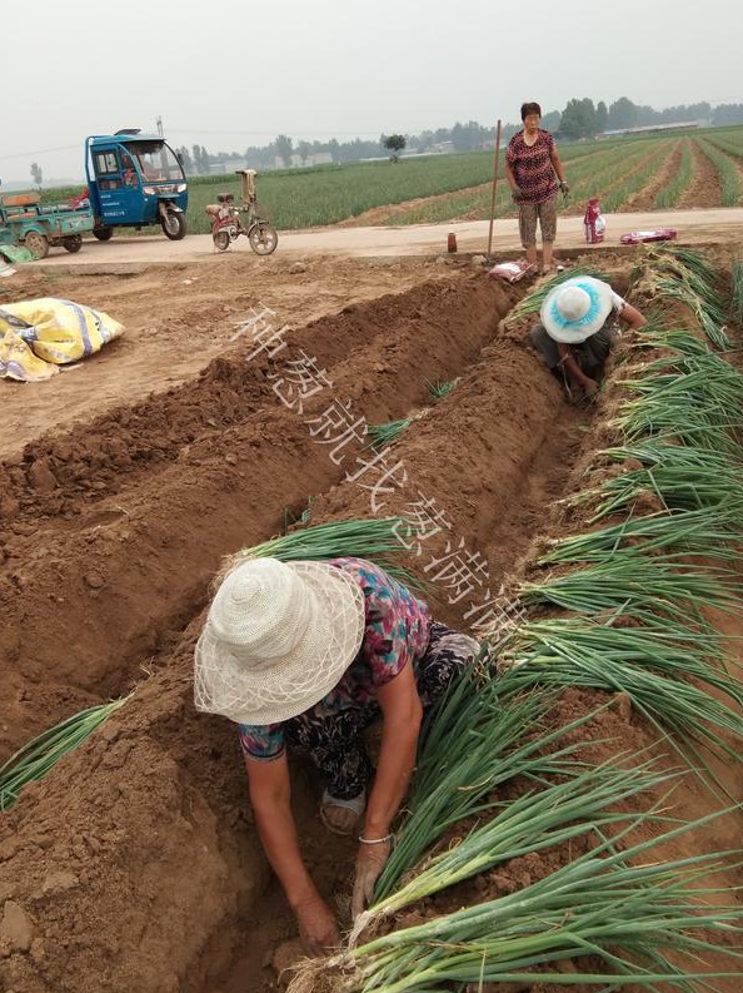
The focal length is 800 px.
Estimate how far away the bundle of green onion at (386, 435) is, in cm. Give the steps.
Opposite edges: (367, 433), (411, 422)
Real size: about 24.5 cm
Size in the image = sqrt((411 - 367)^2 + (433 - 422)^2) = 45 px
Distance from the camera = focal length * real size / size in the image = 800 * 24.5 / 45 = 435.6 cm
